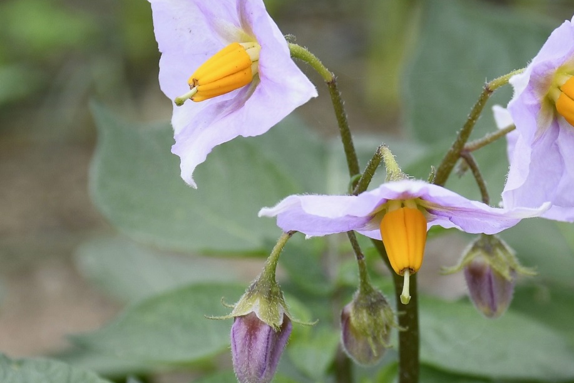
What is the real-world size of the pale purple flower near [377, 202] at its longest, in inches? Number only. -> 1.1
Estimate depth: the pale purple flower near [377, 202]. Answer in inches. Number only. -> 5.1
